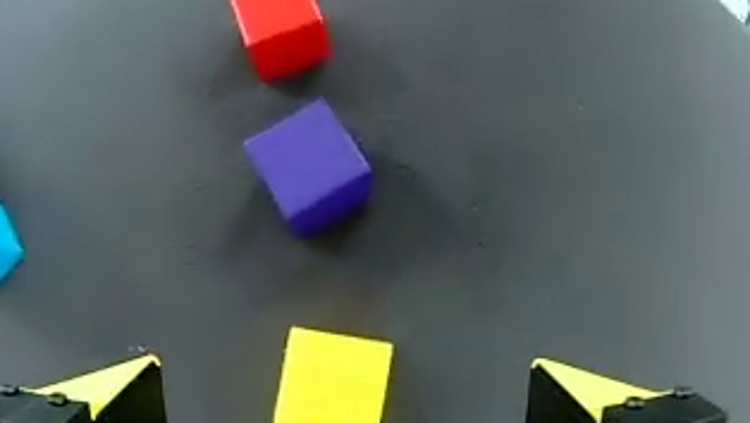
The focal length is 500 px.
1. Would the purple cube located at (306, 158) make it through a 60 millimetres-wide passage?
yep
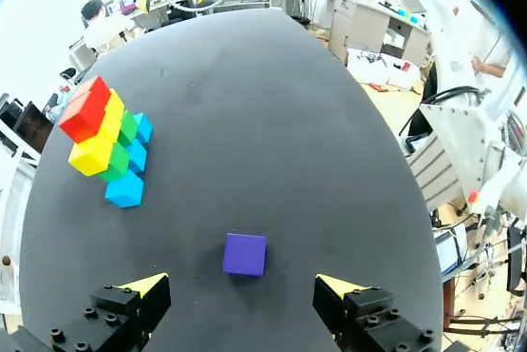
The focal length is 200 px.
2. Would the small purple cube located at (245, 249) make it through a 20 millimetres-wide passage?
nope
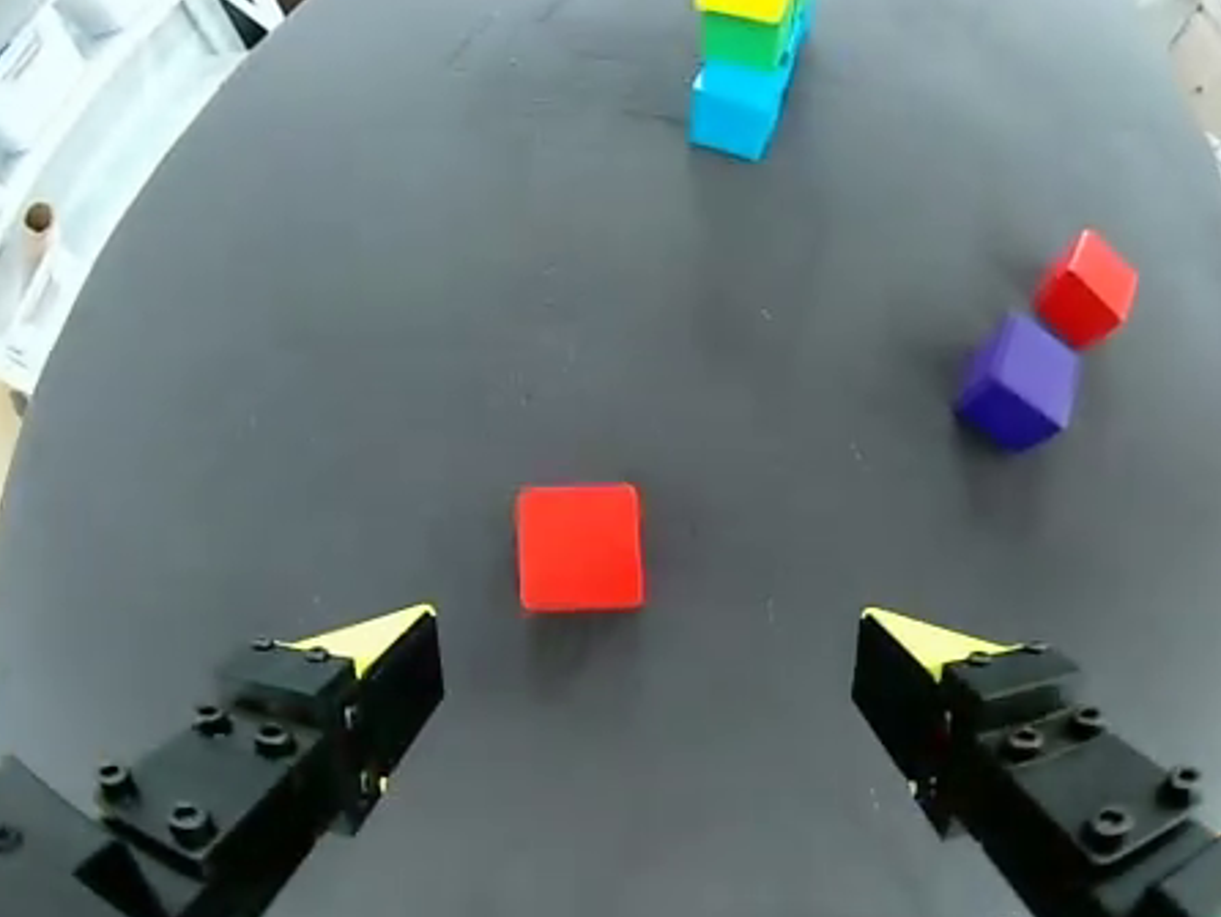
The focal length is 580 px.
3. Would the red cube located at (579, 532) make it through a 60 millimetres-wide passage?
yep
